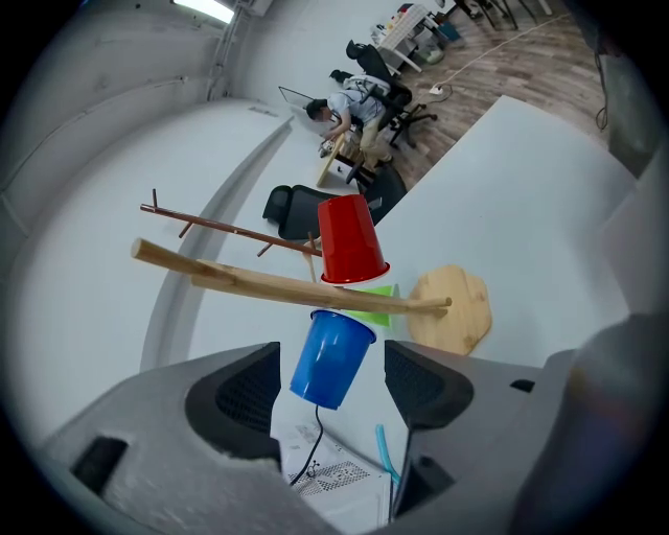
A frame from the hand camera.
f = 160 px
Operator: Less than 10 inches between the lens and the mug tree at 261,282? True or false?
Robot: True
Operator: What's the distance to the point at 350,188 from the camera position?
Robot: Estimated at 79 inches.
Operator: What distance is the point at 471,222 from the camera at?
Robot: 8 inches from the camera.
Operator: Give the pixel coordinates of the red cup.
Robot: 350,242
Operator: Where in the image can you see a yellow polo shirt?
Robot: There isn't a yellow polo shirt in this view.
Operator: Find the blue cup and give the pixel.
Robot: 332,357
